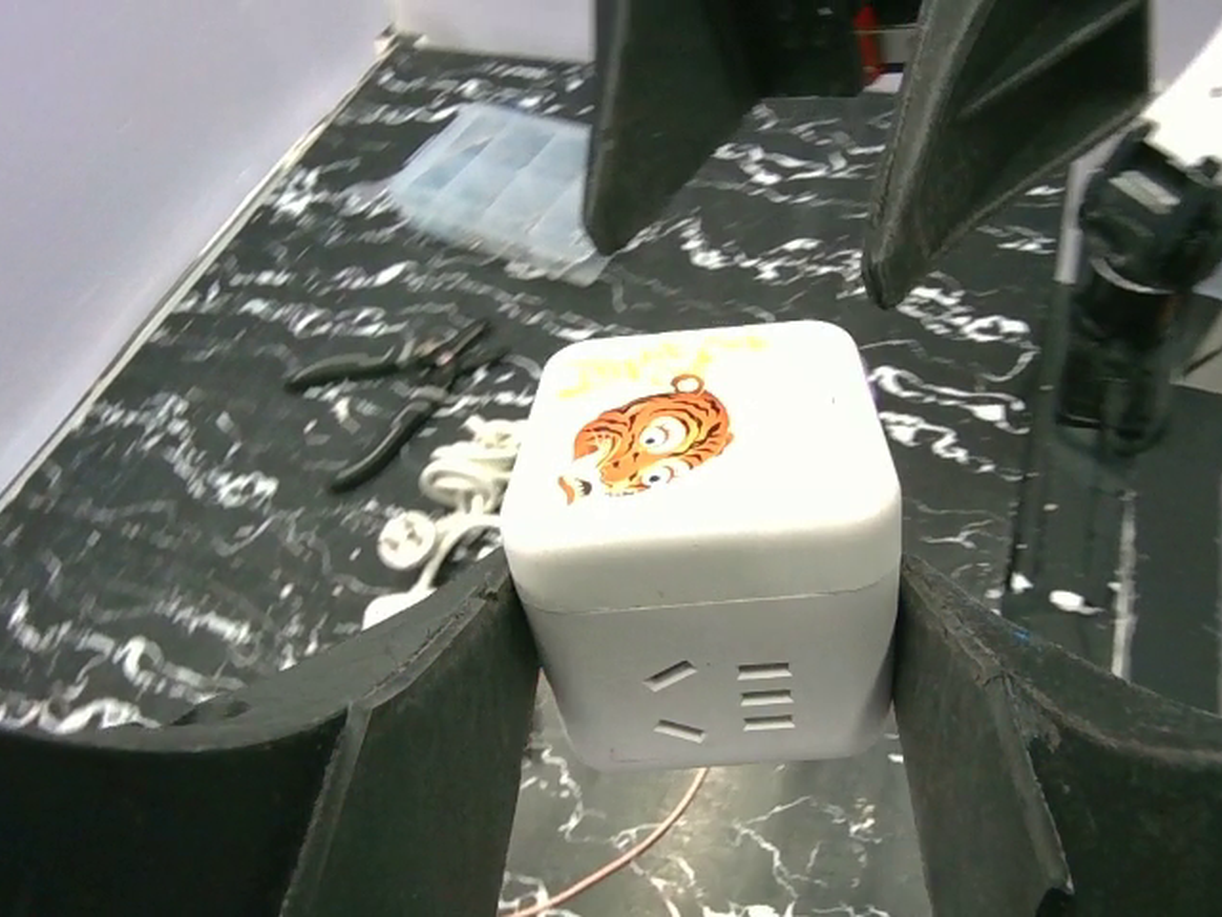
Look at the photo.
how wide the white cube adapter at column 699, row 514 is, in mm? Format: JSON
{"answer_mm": 52}
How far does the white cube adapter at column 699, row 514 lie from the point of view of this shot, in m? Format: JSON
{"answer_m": 0.108}
